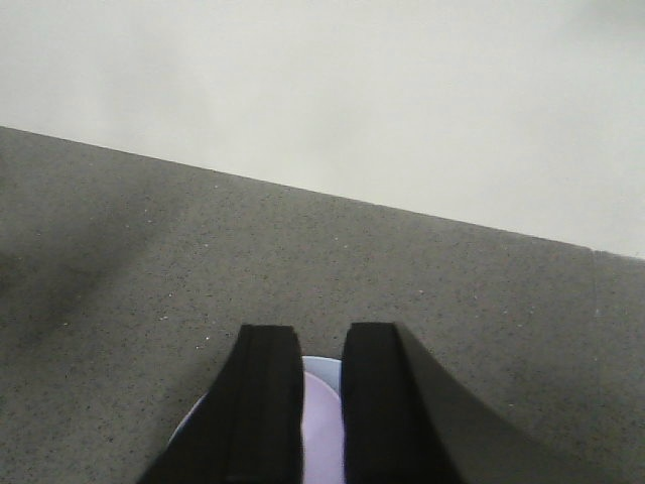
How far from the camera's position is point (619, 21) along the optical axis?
467mm

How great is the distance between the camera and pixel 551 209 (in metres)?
0.604

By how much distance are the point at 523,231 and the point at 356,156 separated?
23.3cm

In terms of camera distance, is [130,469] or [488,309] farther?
[488,309]

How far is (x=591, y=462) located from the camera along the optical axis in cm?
41.5

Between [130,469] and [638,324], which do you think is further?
[638,324]

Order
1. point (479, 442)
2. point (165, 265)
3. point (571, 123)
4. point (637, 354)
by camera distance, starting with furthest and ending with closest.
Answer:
point (165, 265), point (571, 123), point (637, 354), point (479, 442)

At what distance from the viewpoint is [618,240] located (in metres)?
0.598

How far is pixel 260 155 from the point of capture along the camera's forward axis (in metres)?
0.714

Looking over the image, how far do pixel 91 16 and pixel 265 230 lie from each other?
371mm

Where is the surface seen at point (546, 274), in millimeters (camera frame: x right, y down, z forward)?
(260, 58, 581)

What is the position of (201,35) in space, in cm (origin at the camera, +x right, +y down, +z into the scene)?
(-15.2, -23.8, 63.0)

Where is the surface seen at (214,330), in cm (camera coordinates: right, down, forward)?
(-11.3, 11.0, 52.3)

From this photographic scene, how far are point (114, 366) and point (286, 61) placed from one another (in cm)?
39.2

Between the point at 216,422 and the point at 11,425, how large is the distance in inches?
18.53

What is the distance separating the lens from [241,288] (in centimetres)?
56.8

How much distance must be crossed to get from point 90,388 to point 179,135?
397 millimetres

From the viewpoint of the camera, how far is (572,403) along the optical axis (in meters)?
0.456

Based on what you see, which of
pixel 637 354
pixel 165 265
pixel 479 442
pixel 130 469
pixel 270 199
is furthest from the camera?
pixel 270 199

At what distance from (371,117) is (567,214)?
0.262 meters

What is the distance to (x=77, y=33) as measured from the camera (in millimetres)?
698

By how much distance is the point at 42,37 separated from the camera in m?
0.725

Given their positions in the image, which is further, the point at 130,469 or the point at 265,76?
the point at 265,76
